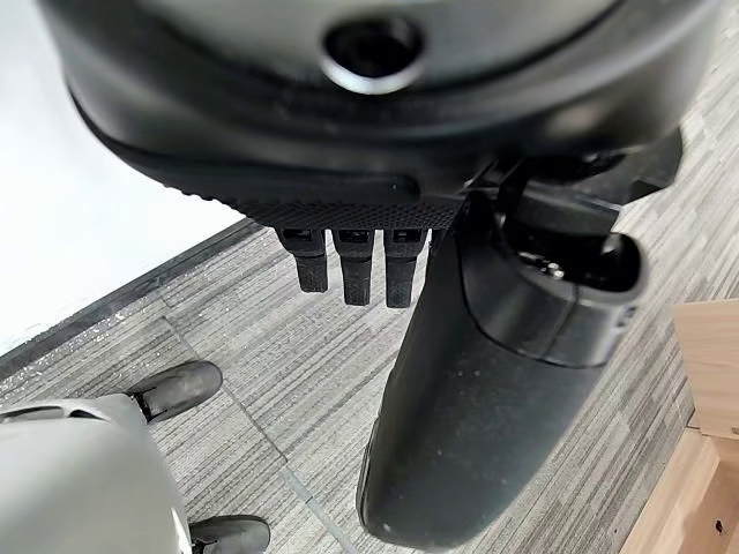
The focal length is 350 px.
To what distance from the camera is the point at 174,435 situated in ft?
1.77

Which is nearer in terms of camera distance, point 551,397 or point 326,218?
point 551,397

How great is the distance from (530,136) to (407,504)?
0.243 feet

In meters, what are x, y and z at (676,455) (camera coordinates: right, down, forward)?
(0.851, 0.483, 1.013)

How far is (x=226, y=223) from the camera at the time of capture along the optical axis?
22.62 inches

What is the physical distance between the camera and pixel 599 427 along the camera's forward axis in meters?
0.93

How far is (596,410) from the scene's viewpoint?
3.055ft

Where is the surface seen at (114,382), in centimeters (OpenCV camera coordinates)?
(-39.7, 13.6, 51.5)

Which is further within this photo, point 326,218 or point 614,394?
point 614,394

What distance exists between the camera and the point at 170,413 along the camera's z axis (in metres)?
0.52

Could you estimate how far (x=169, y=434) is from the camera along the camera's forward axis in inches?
21.14

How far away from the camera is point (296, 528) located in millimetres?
595

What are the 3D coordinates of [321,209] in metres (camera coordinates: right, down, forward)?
(-0.014, -0.018, 0.078)

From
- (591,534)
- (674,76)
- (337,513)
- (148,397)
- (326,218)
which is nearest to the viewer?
(674,76)

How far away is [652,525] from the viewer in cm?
86.7

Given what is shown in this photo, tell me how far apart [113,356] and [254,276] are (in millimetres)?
231

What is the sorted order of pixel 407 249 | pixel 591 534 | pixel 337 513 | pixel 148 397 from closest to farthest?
pixel 407 249 → pixel 148 397 → pixel 337 513 → pixel 591 534

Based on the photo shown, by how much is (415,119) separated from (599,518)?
3.877 feet

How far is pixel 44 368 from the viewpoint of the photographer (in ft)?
1.59

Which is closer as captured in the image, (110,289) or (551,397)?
(551,397)

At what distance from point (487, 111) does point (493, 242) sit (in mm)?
18

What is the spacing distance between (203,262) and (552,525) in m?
0.95

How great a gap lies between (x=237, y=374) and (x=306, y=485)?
228 millimetres
